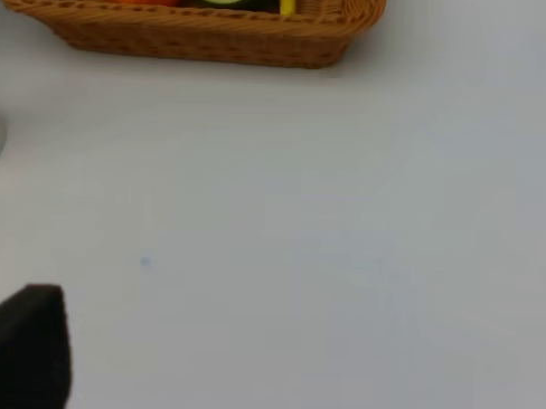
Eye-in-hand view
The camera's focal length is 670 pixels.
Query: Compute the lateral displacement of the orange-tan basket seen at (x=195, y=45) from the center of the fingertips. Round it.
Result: left: 9cm
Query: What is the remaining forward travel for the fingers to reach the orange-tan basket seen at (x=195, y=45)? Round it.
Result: 43cm
